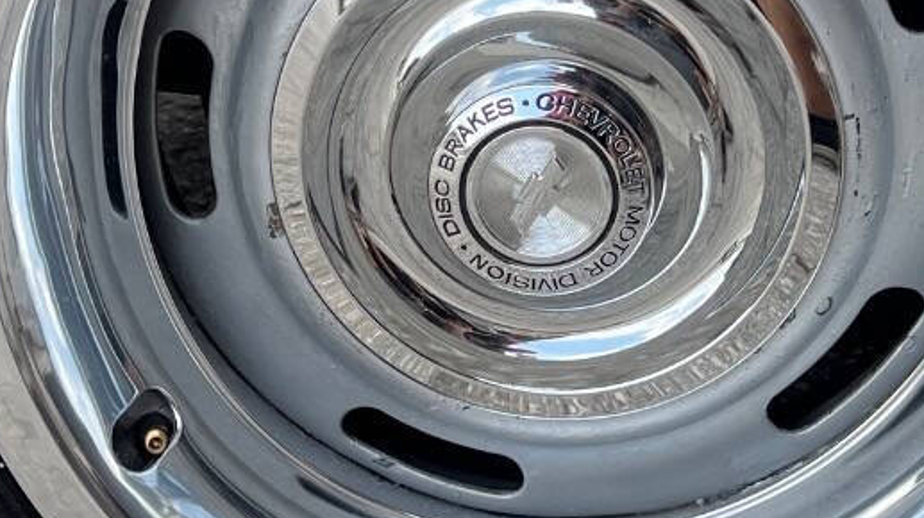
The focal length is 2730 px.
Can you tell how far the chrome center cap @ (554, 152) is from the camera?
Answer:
about 87 centimetres
